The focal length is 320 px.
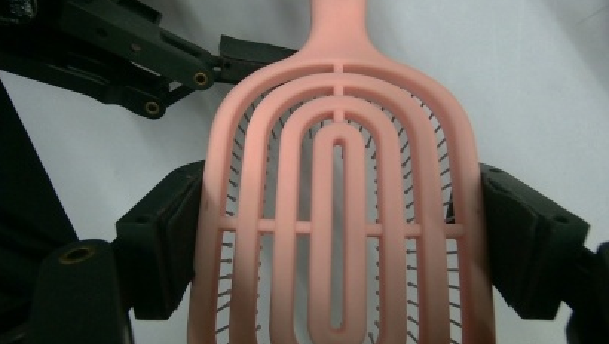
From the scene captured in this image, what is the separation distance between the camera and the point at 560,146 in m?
0.16

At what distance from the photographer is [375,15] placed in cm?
16.7

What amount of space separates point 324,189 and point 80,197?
13.7 cm

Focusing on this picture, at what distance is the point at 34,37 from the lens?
10.3cm

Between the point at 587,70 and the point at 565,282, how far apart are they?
0.16m

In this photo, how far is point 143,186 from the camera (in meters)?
0.16

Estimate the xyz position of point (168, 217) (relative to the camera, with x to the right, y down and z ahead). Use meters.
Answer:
(-0.028, 0.009, 0.067)

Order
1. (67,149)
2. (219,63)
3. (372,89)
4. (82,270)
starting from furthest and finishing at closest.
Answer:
(67,149)
(219,63)
(372,89)
(82,270)

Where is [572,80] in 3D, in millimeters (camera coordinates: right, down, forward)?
(138, -47, 163)

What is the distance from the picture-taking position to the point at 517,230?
0.07 meters

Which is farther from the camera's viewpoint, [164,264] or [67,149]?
[67,149]

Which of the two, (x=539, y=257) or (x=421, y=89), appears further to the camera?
(x=421, y=89)

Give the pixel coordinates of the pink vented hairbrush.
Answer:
(337,208)

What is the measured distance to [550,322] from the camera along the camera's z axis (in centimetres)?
14.7

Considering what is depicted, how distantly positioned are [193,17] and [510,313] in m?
0.21

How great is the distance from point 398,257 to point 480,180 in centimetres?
2.9

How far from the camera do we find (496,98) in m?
0.16

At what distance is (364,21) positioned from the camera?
98mm
